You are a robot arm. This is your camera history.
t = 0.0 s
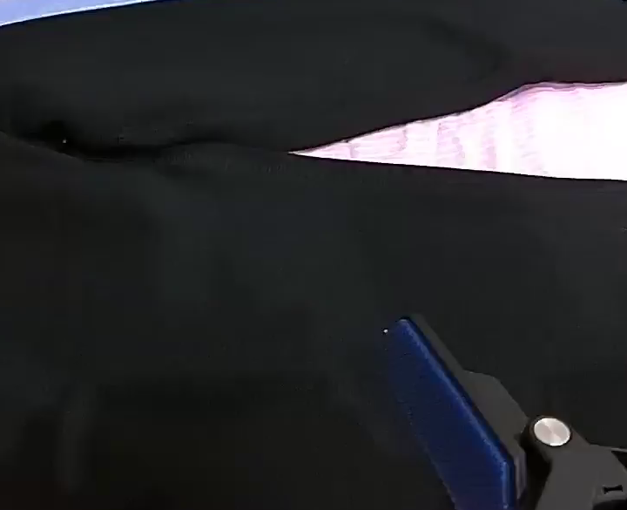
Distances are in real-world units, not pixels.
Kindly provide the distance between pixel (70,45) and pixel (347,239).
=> About 243 mm.
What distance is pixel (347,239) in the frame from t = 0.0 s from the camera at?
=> About 248 mm.
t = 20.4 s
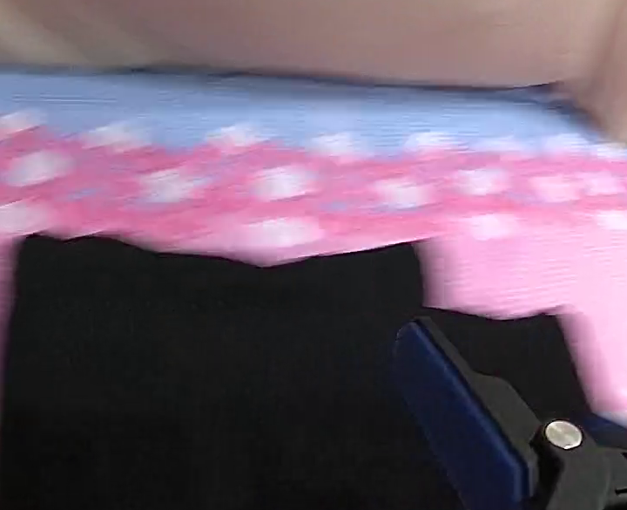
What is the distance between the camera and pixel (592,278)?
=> About 428 mm.
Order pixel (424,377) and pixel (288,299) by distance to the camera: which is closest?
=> Pixel (424,377).
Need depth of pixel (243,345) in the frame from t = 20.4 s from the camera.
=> About 285 mm.
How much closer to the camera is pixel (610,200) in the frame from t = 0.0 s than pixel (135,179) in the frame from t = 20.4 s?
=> 89 mm.
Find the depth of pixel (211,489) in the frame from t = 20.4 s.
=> About 231 mm.
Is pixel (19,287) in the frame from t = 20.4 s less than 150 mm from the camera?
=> No.
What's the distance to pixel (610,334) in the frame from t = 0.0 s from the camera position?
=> About 226 mm.
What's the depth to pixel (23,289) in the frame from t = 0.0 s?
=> About 208 mm.
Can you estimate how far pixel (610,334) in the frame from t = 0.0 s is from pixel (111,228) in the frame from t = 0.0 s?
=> About 241 mm.
